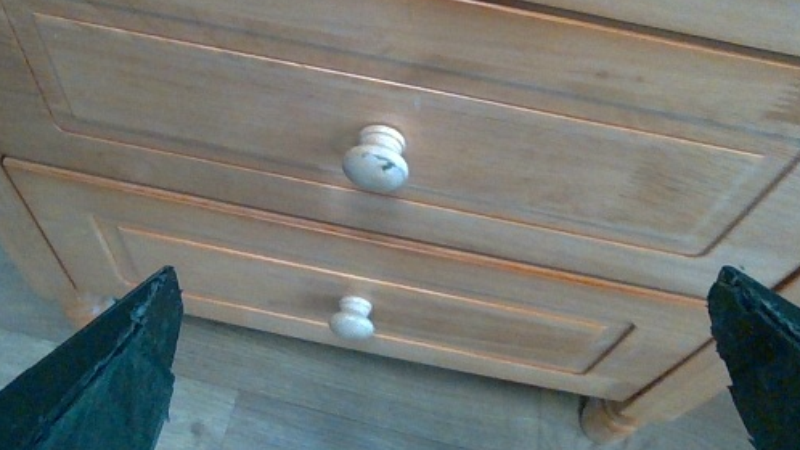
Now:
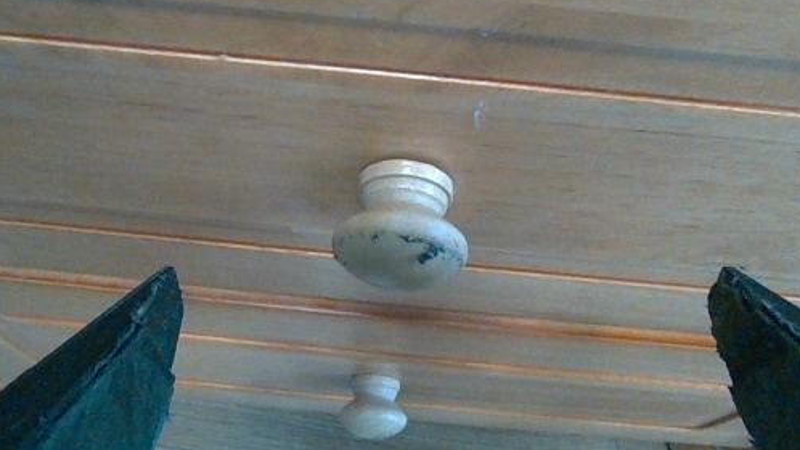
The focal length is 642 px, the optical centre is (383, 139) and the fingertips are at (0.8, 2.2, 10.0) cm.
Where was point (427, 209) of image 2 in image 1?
[390, 148]
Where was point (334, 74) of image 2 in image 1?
[352, 78]
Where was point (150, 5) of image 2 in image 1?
[277, 39]
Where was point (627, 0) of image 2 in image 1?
[474, 56]
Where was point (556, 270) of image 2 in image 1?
[464, 208]
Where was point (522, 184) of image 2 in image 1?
[440, 145]
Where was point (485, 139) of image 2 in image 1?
[420, 117]
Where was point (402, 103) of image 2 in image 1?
[381, 95]
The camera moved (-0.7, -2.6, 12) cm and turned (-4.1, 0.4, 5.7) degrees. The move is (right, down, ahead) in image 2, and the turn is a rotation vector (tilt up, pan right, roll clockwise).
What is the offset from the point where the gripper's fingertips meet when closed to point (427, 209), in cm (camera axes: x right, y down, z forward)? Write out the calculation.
In image 1: (390, 148)
Lens distortion: small
Without the rotation = (390, 148) rotated by (4.1, -0.4, -5.7) degrees = (384, 102)
Parallax in y = 102 - 209 = -107 px
Pixels from centre = 102 - 139 = -37 px
Depth = (focal length * move down - pixels from centre * move ahead) / parallax = (642 * (-2.6) - (-37) * 12) / (-107) = (-1669.2 - (-444)) / (-107) = -1225.2 / (-107) = 11.5 cm
Right of the camera = (x - centre x) * depth / focal length = (427 - 383) * 11.5 / 642 = 0.8 cm
Down from the camera = (y - centre y) * depth / focal length = (209 - 139) * 11.5 / 642 = 1.3 cm
Offset = (right, down, depth) - fingertips = (0.8, 1.3, 11.5) - (0.8, 2.2, 10.0) = (0.0, -0.9, 1.5) cm
Between the fingers? no
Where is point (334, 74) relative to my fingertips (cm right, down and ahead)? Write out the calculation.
In image 1: (352, 78)
Lens distortion: small, but the shift is too small to rely on once the turn is undone
Estimated depth ≈ 9.9 cm
Right of the camera = (x - centre x) * depth / focal length = (334 - 383) * 9.9 / 642 = -0.8 cm
Down from the camera = (y - centre y) * depth / focal length = (74 - 139) * 9.9 / 642 = -1.0 cm
Offset = (right, down, depth) - fingertips = (-0.8, -1.0, 9.9) - (0.8, 2.2, 10.0) = (-1.6, -3.2, -0.1) cm
Between the fingers? no
